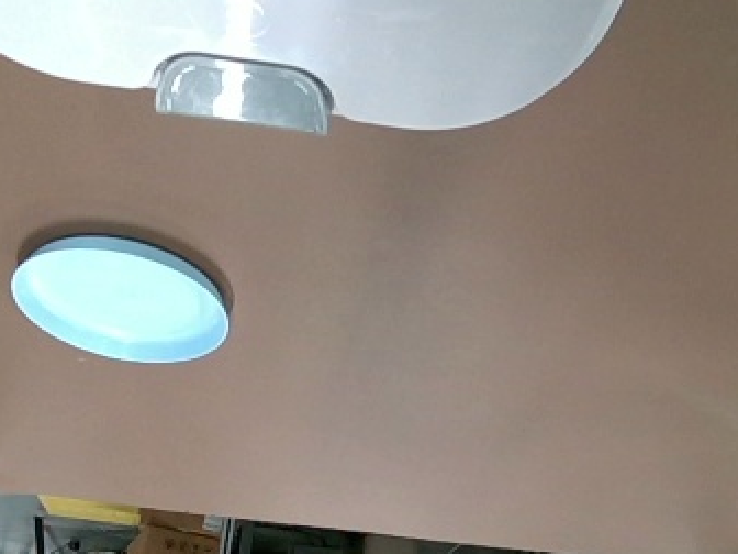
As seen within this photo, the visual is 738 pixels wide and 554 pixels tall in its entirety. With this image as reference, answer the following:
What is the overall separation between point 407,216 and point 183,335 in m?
0.264

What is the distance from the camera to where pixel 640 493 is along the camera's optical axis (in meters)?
1.049

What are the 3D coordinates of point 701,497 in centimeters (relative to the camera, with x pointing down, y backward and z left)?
(27.5, -104.9, -41.4)

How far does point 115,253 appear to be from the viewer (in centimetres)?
67.0

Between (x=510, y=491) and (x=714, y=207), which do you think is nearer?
(x=714, y=207)

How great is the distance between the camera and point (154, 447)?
40.32 inches

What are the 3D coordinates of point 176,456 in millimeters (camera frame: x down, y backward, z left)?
(225, -1048, 242)

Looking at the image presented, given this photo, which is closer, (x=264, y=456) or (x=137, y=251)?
(x=137, y=251)

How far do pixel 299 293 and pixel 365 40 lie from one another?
0.436 m

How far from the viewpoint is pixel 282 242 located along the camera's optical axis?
656 mm

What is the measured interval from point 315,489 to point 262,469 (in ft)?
0.294

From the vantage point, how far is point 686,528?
1.149 meters

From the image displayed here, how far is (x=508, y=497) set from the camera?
1088mm

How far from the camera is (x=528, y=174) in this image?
22.72 inches

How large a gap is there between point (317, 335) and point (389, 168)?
9.46 inches

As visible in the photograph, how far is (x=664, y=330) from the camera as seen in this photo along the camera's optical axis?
0.728 metres

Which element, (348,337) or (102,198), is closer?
(102,198)

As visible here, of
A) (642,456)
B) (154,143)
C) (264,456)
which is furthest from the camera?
(264,456)

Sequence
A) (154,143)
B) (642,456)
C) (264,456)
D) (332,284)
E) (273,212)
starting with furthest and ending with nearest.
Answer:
(264,456) > (642,456) > (332,284) > (273,212) > (154,143)

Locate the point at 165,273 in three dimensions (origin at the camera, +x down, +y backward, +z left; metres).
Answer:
(-0.002, -0.686, 0.165)

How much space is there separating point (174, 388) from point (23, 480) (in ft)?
1.455

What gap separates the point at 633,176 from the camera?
1.875 ft

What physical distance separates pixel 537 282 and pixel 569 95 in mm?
199
